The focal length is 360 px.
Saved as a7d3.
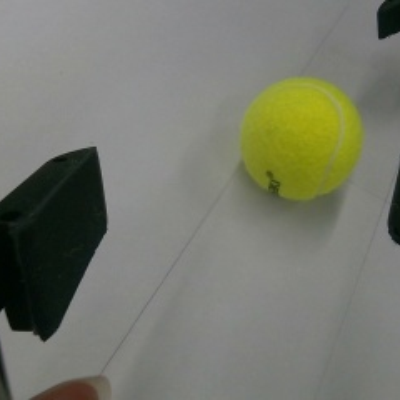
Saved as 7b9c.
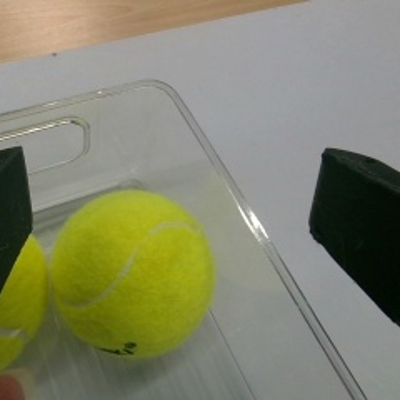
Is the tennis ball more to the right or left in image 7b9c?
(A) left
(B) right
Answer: (A)
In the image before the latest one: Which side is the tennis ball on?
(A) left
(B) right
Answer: (B)
